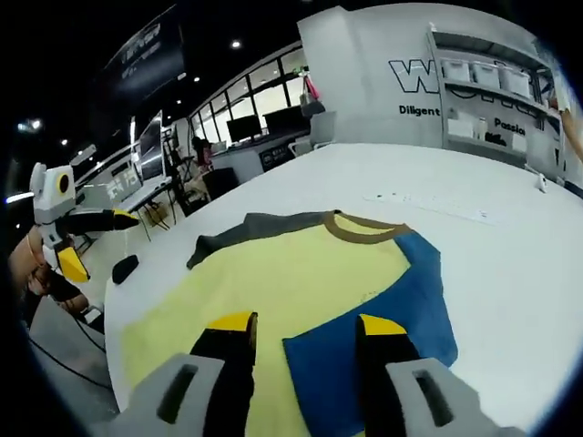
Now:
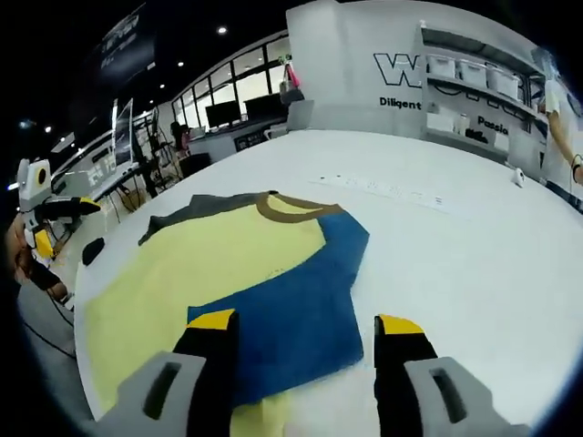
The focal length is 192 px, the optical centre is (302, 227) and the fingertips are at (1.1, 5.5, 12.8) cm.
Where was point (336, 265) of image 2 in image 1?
[427, 287]
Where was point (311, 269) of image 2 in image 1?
[406, 292]
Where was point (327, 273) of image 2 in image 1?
[421, 296]
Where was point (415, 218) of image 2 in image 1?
[469, 233]
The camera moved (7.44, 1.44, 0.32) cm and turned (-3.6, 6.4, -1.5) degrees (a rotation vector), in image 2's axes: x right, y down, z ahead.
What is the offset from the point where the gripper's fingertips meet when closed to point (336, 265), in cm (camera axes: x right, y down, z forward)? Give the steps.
Match in image 1: (427, 287)
Lens distortion: too large to triangulate
Estimated depth: about 18.8 cm
Right of the camera = (x - centre x) * depth / focal length = (336 - 302) * 18.8 / 192 = 3.3 cm
Down from the camera = (y - centre y) * depth / focal length = (265 - 227) * 18.8 / 192 = 3.7 cm
From the fingertips = (right, down, depth) - fingertips = (3.3, 3.7, 18.8) - (1.1, 5.5, 12.8) = (2.2, -1.8, 6.0) cm
Would closing now pinch that exact spot? no
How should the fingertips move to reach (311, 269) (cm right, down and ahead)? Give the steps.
Match in image 1: (406, 292)
Lens distortion: too large to triangulate
Estimated depth: about 18.8 cm
Right of the camera = (x - centre x) * depth / focal length = (311 - 302) * 18.8 / 192 = 0.9 cm
Down from the camera = (y - centre y) * depth / focal length = (269 - 227) * 18.8 / 192 = 4.1 cm
From the fingertips = (right, down, depth) - fingertips = (0.9, 4.1, 18.8) - (1.1, 5.5, 12.8) = (-0.2, -1.4, 6.0) cm
Would closing now pinch that exact spot? no
